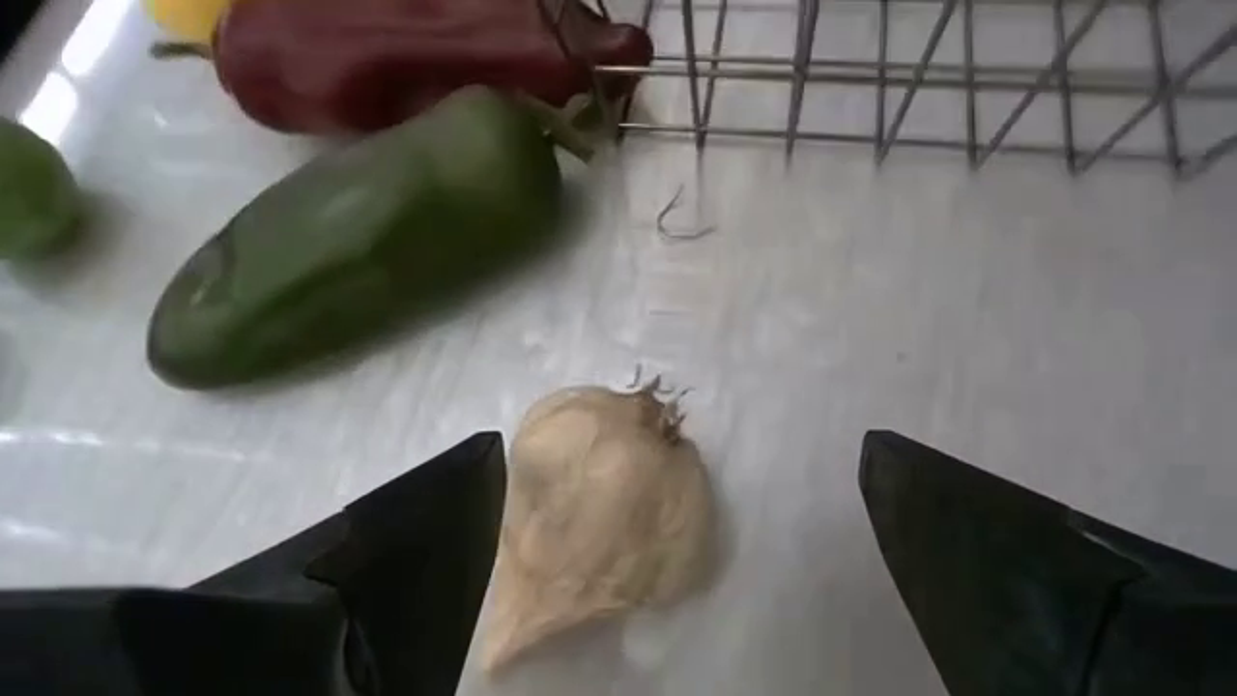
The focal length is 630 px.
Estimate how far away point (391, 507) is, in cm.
7.6
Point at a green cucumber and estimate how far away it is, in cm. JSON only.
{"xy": [358, 244], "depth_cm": 15.1}
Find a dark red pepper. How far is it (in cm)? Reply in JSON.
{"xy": [397, 57], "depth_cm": 17.5}
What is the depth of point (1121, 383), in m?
0.15
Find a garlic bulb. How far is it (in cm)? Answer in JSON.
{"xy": [604, 521], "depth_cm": 10.9}
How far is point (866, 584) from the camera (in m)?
0.14
